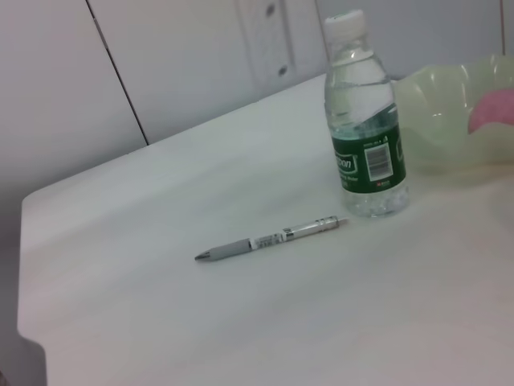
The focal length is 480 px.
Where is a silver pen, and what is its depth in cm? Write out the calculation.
Location: (245, 245)
Endpoints: (195, 259), (346, 219)
Apparent size = √((346 - 195)² + (259 - 219)²) = 156 px
Physical size ≈ 14.9 cm
Distance from the camera = focal length × physical size / apparent size = 480 × 14.9 / 156 = 45.8 cm
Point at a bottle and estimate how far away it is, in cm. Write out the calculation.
Location: (361, 112)
Endpoints: (341, 16), (383, 216)
Apparent size = √((383 - 341)² + (216 - 16)²) = 204 px
Physical size ≈ 17.9 cm
Distance from the camera = focal length × physical size / apparent size = 480 × 17.9 / 204 = 42.1 cm
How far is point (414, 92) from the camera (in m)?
0.596
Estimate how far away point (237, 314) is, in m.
0.382
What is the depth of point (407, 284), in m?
0.360
